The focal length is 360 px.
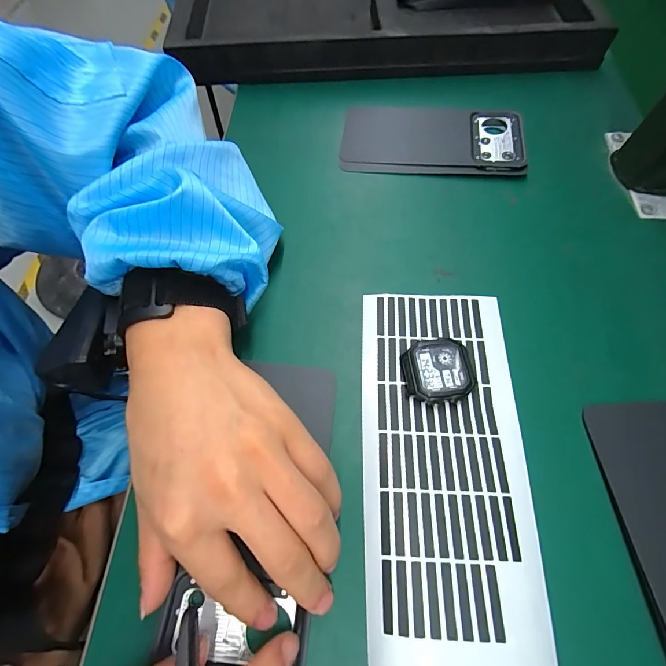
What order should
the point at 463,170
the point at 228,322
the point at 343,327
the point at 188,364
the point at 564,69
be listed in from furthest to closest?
the point at 564,69
the point at 463,170
the point at 343,327
the point at 228,322
the point at 188,364

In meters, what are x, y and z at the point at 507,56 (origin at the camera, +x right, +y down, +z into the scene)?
(0.171, -0.268, 0.342)

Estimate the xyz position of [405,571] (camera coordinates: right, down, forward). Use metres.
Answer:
(0.037, 0.120, 0.178)

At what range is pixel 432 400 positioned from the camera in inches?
8.39

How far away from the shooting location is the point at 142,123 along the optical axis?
223 mm

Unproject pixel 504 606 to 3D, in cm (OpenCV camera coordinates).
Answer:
(8.2, 13.0, 16.8)

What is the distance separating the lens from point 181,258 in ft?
0.621

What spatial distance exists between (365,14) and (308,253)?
1.114ft

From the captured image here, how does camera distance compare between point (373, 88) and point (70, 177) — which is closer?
point (70, 177)

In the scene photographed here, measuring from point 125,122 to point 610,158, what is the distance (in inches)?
14.96

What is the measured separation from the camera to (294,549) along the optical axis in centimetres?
15.5

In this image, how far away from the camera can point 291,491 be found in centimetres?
15.9

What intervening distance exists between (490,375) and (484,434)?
0.126 ft

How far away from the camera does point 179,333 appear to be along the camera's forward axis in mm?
189

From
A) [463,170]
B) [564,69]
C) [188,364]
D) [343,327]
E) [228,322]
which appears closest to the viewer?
[188,364]

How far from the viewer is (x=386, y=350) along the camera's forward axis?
0.239m

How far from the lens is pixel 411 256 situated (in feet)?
0.893

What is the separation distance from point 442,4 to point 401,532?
20.87 inches

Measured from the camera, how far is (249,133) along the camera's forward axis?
35.1 cm

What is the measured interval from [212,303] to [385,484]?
14.0cm

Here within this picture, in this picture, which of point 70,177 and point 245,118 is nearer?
point 70,177

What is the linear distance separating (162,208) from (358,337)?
0.459 ft
